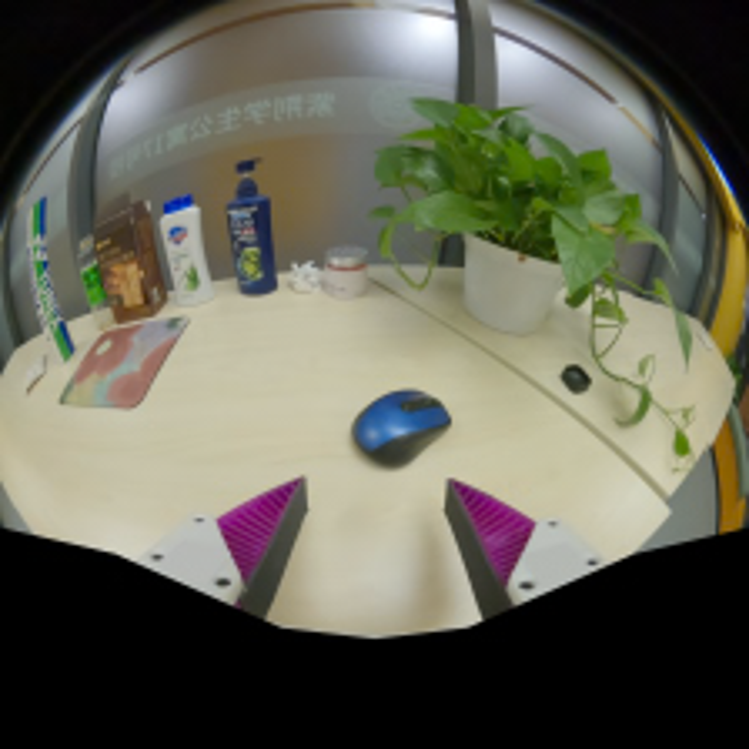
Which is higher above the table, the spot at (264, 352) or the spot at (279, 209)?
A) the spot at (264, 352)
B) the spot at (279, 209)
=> B
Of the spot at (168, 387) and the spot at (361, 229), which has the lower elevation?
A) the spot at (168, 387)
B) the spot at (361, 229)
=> A
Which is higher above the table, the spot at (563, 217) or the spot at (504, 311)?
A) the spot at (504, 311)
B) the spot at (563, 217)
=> B
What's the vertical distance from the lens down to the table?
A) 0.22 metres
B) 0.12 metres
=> A
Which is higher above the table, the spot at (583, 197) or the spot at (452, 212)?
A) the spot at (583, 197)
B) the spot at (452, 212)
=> A
